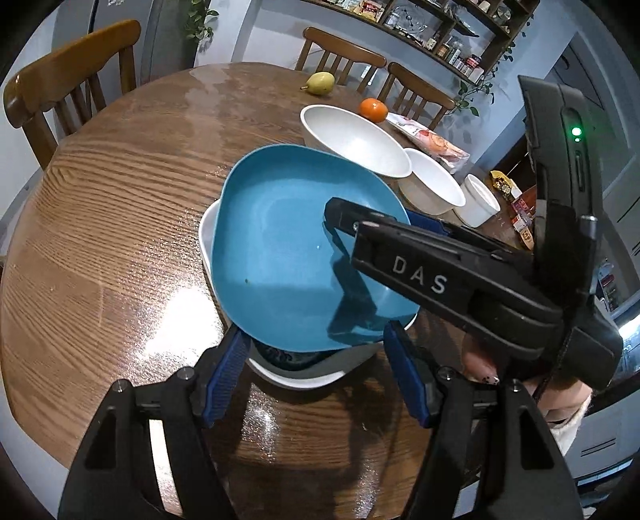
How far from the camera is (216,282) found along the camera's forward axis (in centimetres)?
10.7

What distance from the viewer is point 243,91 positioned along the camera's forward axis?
34.5 cm

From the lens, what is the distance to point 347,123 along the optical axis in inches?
11.36

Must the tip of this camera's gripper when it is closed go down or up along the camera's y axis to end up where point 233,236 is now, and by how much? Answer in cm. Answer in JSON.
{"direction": "up", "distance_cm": 4.9}

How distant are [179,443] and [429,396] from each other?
7.7cm

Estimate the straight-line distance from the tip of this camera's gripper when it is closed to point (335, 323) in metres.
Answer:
0.009

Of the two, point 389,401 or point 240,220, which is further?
point 389,401

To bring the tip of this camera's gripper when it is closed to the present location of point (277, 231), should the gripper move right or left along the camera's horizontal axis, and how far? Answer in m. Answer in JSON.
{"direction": "left", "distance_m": 0.025}

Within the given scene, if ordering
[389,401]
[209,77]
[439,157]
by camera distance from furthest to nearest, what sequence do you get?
[439,157], [209,77], [389,401]

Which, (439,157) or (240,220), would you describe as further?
(439,157)

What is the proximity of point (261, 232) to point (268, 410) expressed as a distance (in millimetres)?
108

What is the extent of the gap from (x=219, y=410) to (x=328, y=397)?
9.3 cm

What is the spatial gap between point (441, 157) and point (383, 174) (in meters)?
0.335

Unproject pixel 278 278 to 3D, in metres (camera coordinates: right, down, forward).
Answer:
(-0.024, 0.009, 0.135)

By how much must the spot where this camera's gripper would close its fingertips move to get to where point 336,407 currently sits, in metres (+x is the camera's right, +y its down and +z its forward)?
(0.010, 0.062, 0.012)

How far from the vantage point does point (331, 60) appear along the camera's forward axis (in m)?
0.959

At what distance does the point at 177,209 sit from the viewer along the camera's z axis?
0.579ft

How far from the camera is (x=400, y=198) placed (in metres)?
0.318

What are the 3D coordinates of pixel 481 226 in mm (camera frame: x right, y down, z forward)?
(315, -70, 405)

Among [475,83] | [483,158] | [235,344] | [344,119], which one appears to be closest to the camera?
[235,344]

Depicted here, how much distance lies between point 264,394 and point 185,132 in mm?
287

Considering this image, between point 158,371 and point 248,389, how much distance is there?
0.187ft

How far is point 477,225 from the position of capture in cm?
36.5

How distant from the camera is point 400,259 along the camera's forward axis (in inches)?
3.13

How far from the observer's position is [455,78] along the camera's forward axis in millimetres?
997

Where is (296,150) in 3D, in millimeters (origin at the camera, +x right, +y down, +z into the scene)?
(-16, -72, 147)

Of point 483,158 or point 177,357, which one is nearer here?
point 177,357
